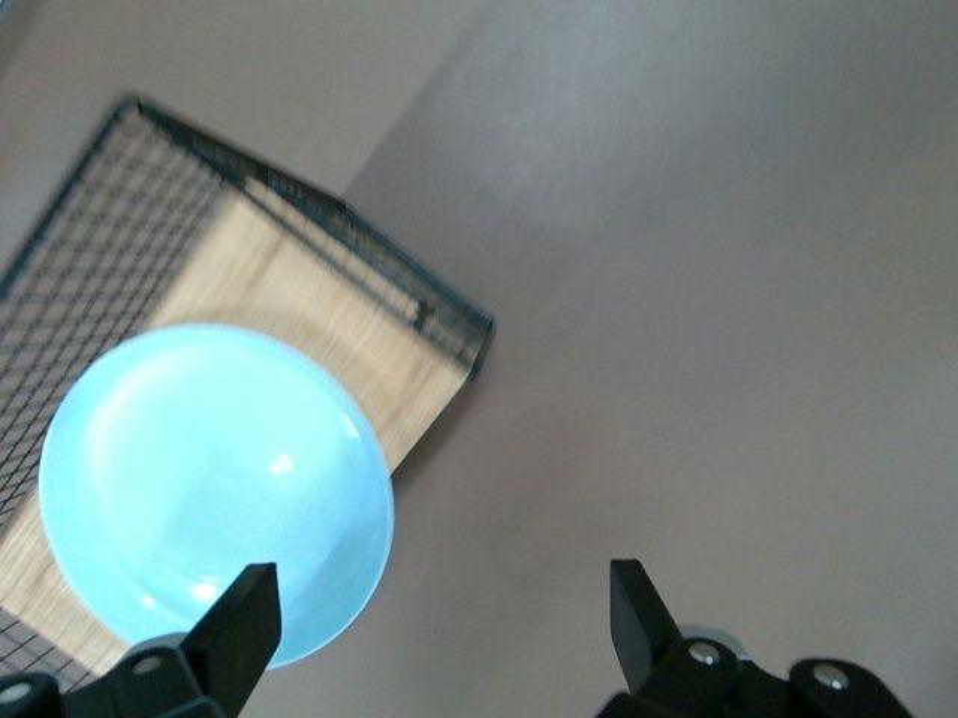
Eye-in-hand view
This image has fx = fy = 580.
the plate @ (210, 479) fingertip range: 197 mm
